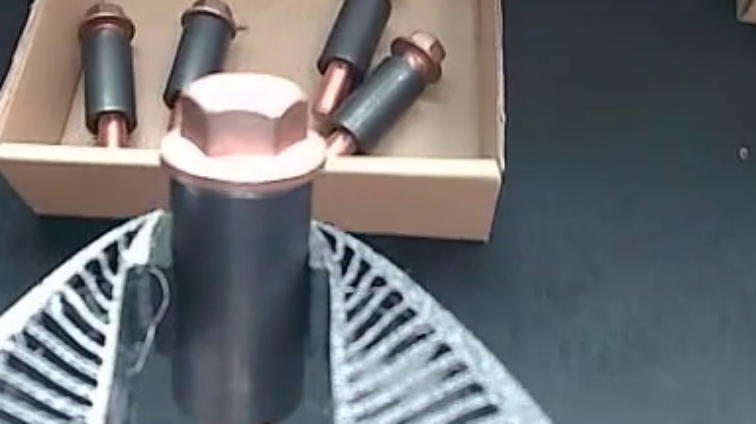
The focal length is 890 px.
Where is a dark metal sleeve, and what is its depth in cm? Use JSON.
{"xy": [360, 22], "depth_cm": 32.1}
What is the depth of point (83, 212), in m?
0.299
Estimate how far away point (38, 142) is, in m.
0.306
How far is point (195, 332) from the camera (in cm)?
12.1
